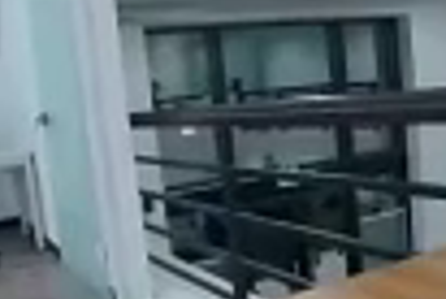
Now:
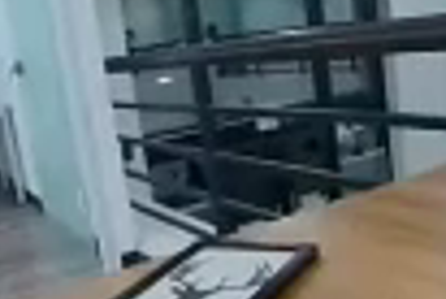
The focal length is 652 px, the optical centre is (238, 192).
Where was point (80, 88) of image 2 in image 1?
[104, 143]
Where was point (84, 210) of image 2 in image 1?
[102, 261]
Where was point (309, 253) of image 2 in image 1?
out of view
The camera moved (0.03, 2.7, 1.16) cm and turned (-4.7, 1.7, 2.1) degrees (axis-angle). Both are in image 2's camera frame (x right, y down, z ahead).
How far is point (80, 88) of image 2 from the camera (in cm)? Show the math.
Match in image 1: (104, 143)
Lens distortion: small
Without the rotation = (104, 143) rotated by (4.7, -1.7, -2.1) degrees = (80, 94)
Disparity in y = 94 − 88 = 6 px, too small to triangulate
Estimated depth ≈ 291.5 cm
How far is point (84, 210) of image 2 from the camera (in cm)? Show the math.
Match in image 1: (102, 261)
Lens distortion: small
Without the rotation = (102, 261) rotated by (4.7, -1.7, -2.1) degrees = (84, 213)
Disparity in y = 213 − 210 = 3 px, too small to triangulate
Estimated depth ≈ 317.4 cm
